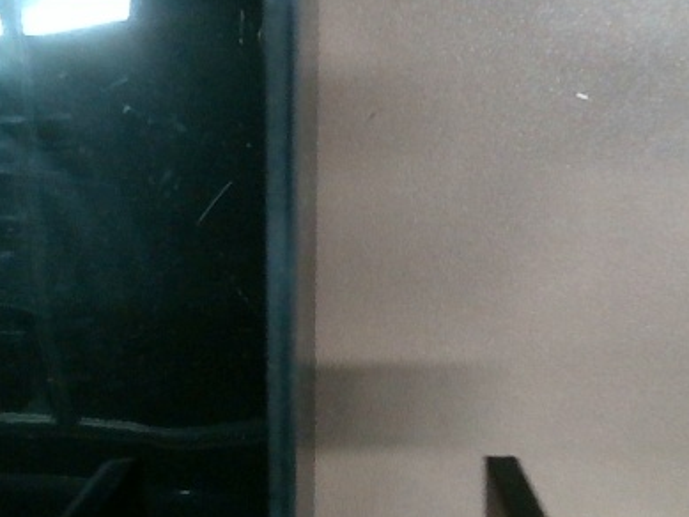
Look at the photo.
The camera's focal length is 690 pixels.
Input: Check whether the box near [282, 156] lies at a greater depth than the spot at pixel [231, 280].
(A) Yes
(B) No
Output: B
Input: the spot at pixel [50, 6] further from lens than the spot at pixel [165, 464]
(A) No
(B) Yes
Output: A
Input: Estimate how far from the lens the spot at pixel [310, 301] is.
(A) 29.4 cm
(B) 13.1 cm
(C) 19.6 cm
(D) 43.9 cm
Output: C
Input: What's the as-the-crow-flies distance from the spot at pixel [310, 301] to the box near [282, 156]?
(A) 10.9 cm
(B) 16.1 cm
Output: A
